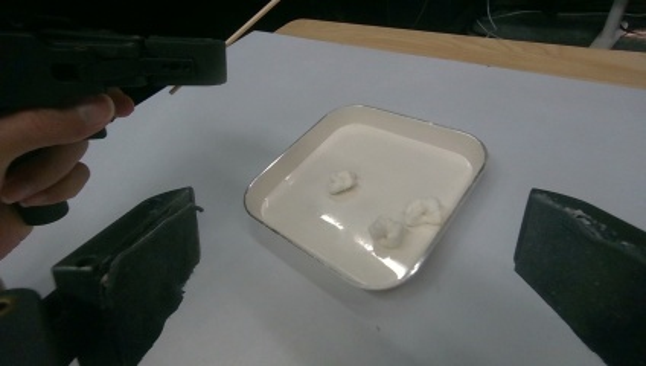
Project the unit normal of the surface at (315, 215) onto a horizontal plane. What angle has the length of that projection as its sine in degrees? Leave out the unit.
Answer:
1
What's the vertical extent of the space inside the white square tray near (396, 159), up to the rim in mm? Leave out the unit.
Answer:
15
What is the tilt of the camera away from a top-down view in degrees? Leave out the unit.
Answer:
45
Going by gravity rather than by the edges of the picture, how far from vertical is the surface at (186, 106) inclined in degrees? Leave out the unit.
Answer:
90
